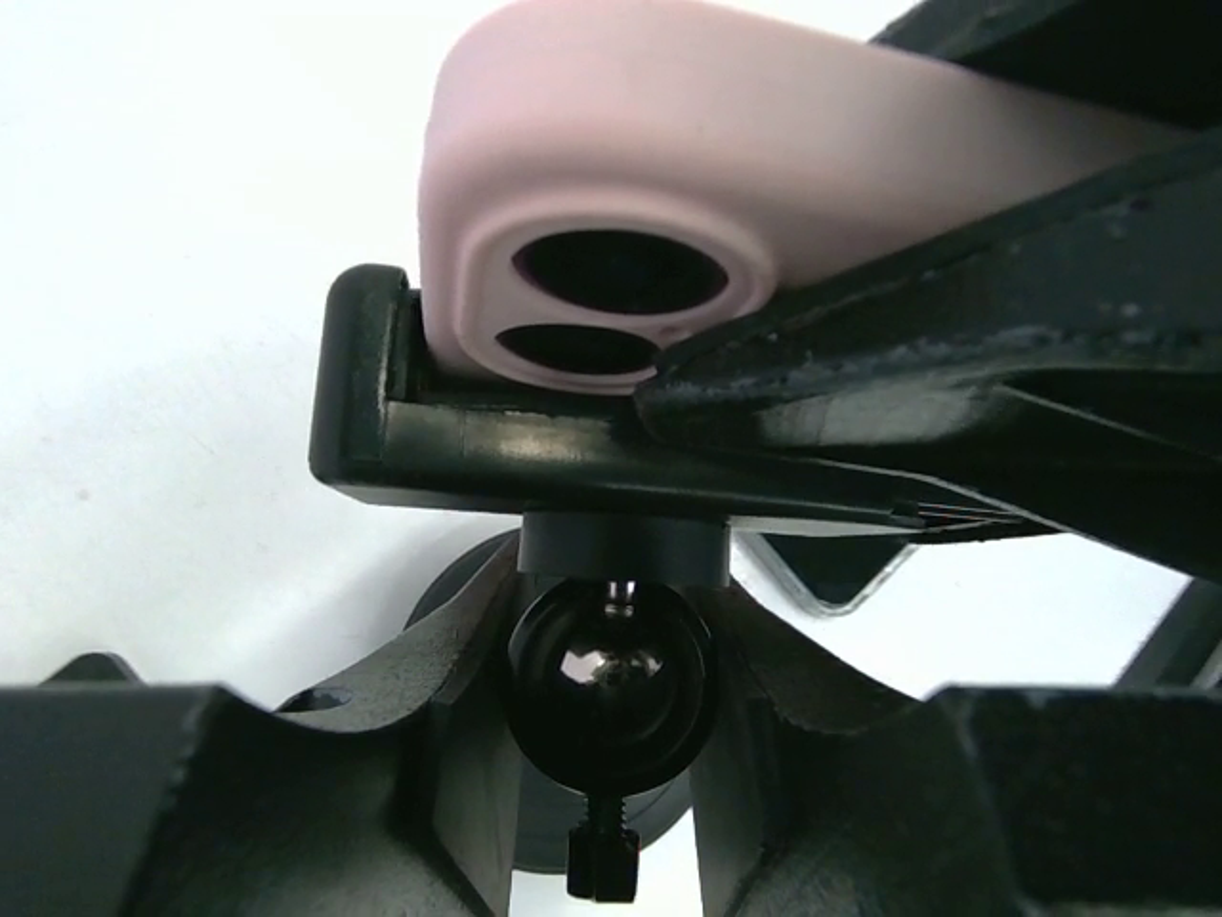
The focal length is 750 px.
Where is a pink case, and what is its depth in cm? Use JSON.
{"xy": [791, 151], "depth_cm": 4.8}
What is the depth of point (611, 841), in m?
0.102
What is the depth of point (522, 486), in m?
0.090
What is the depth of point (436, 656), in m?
0.089
